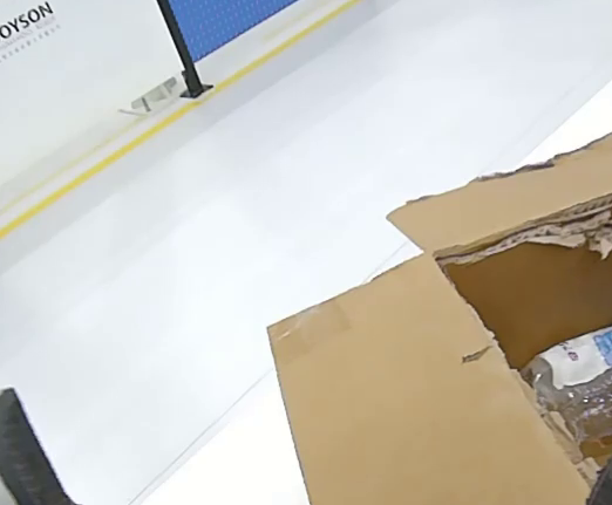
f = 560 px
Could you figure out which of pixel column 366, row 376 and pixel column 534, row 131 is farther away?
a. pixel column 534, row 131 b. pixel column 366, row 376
a
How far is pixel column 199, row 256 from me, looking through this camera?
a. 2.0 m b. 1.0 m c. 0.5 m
a
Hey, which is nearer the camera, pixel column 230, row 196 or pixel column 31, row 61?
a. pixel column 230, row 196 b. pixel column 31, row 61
a
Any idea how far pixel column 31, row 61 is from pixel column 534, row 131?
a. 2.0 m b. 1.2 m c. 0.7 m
a
